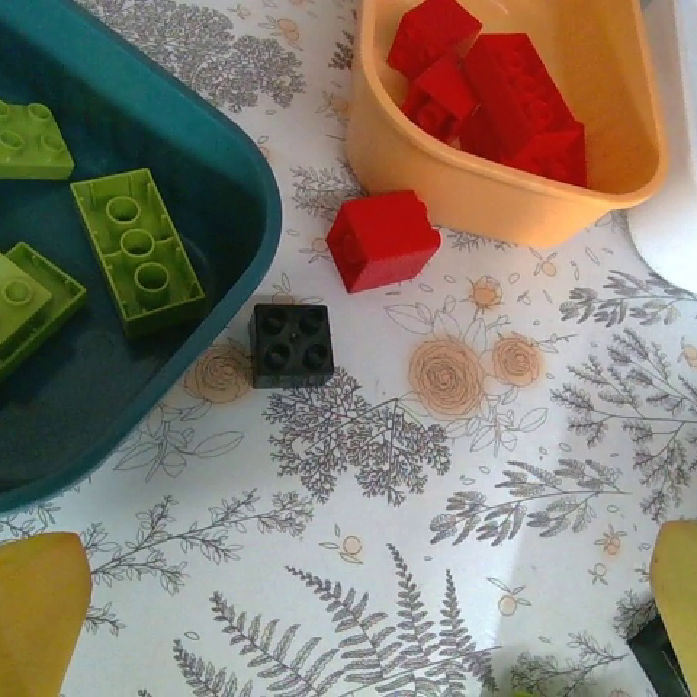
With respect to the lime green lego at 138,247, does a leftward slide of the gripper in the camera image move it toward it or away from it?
toward it
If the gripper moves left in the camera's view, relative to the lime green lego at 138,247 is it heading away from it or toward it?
toward it
